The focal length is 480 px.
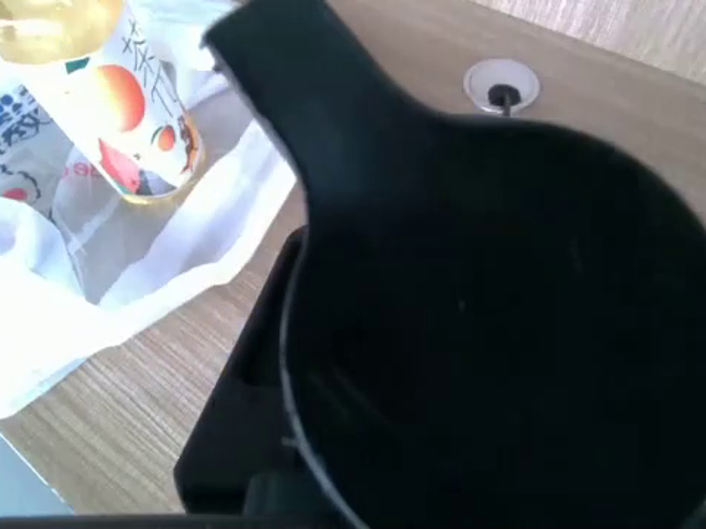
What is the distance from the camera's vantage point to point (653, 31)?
1.166ft

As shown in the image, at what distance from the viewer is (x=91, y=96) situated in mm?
256

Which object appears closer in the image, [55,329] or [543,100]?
[55,329]

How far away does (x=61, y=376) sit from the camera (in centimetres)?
28.9

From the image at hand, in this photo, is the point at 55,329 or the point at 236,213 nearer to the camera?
the point at 55,329

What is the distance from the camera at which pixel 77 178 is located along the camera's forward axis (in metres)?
0.346

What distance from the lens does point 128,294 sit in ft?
1.003

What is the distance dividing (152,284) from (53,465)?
113 millimetres

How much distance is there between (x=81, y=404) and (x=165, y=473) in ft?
0.224

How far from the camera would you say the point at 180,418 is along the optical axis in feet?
0.902

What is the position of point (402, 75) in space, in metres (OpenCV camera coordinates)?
(0.042, -0.163, 0.414)

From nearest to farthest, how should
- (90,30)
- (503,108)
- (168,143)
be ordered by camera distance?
(90,30)
(168,143)
(503,108)

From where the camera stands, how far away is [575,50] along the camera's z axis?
40.0 centimetres

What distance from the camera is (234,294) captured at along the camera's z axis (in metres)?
0.313

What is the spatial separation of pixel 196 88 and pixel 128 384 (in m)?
0.232

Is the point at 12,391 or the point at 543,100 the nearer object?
the point at 12,391

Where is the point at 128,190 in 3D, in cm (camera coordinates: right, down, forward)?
(-15.1, -5.0, 32.5)

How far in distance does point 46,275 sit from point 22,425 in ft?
0.291

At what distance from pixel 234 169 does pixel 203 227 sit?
1.97 inches

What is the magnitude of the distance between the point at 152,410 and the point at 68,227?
0.145 m

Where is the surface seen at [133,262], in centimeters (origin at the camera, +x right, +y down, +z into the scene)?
(-14.6, -0.2, 32.1)

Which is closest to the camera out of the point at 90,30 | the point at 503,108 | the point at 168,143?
the point at 90,30

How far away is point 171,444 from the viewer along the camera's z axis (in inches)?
10.55
